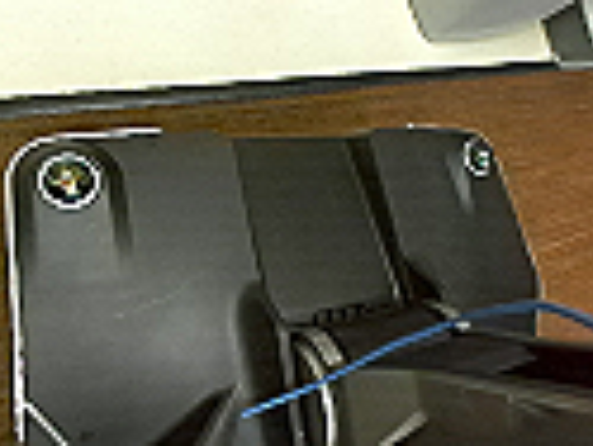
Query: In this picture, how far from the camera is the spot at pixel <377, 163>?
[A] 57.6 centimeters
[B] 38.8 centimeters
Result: [A]
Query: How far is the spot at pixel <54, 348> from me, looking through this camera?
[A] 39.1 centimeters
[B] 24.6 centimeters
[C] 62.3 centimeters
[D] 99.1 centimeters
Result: [A]
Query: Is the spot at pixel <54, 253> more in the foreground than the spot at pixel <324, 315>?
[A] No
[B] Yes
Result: [B]
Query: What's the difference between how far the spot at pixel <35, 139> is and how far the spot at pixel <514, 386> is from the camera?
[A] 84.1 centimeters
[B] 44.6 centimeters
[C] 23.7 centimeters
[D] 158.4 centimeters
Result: [C]
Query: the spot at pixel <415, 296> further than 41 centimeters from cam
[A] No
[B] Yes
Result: [B]
